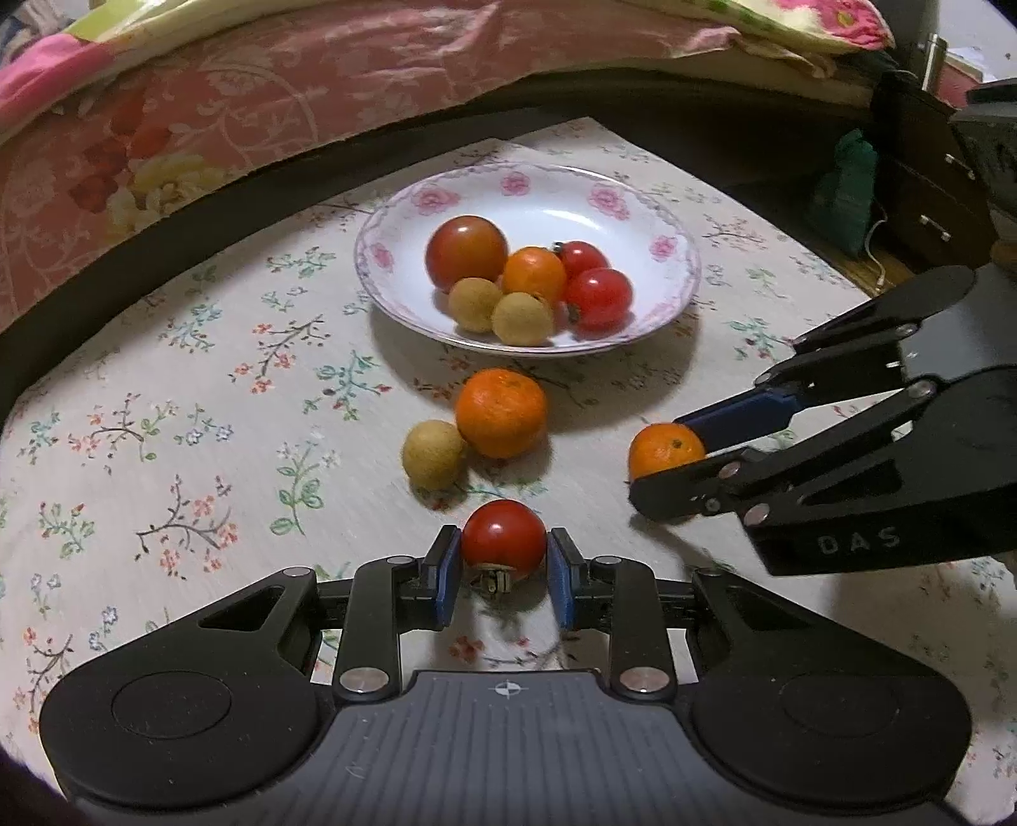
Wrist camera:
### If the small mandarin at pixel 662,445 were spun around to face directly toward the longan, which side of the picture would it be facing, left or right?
left

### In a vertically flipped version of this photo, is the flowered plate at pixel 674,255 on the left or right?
right

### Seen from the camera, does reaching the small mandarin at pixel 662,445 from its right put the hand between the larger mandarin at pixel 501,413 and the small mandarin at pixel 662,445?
no

